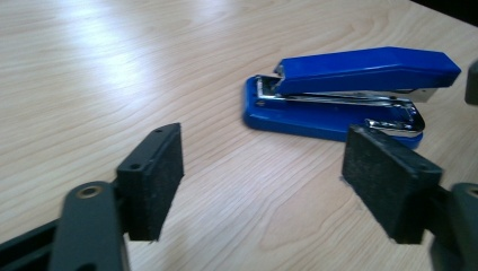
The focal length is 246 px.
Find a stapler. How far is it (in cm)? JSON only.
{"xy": [343, 89], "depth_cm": 15.7}
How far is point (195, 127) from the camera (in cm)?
16.6
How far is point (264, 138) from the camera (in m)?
0.168
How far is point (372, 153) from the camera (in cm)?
8.1
